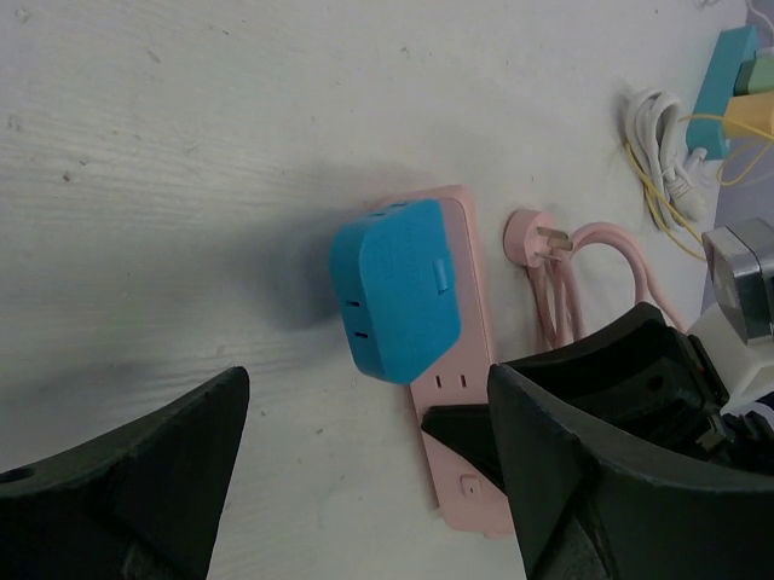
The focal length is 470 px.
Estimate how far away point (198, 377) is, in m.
0.181
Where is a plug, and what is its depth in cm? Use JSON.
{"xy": [530, 241], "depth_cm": 29.5}
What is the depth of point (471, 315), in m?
0.214
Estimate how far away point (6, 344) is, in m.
0.140
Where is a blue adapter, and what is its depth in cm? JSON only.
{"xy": [391, 265], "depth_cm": 16.8}
